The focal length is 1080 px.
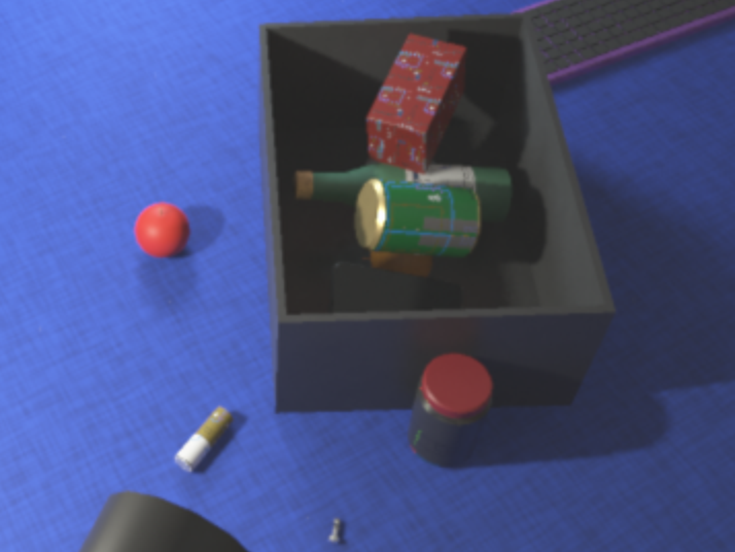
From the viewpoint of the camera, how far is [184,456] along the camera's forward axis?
1.052 m

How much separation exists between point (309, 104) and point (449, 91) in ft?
0.677

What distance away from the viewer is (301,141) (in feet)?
4.368

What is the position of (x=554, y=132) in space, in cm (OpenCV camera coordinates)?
(18.7, -14.5, 114.2)

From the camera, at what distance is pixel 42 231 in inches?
48.12

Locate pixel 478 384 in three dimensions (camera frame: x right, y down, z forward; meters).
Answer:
(0.099, 0.099, 1.022)

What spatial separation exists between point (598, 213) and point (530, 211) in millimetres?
104

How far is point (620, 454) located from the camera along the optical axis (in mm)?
1123

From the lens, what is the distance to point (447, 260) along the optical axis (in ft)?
4.075

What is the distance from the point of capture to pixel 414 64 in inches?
46.05

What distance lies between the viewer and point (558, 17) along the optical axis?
147.3 cm

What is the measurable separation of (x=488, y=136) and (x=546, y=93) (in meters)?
0.193

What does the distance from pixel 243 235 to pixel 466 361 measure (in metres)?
0.335

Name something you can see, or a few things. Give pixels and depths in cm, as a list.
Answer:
- box [416,104]: 114.4 cm
- keyboard [653,7]: 149.6 cm
- jar [449,410]: 100.5 cm
- battery [204,439]: 106.5 cm

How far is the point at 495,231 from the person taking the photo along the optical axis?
1272mm
